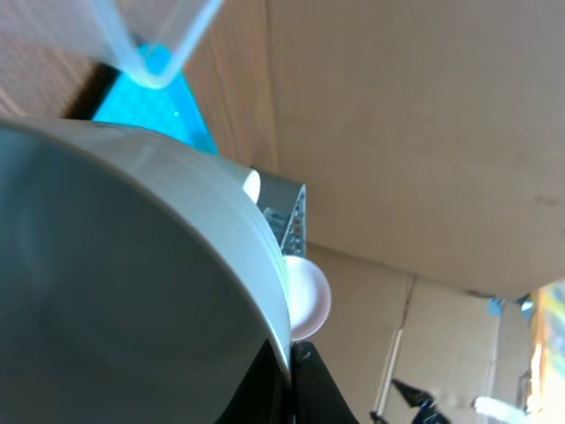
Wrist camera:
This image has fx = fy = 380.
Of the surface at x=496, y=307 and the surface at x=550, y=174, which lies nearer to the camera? the surface at x=550, y=174
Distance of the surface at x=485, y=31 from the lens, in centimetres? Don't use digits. forty-eight centimetres
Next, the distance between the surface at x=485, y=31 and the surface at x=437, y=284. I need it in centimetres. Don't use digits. ninety-four centimetres
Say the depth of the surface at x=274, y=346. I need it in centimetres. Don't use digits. seven centimetres
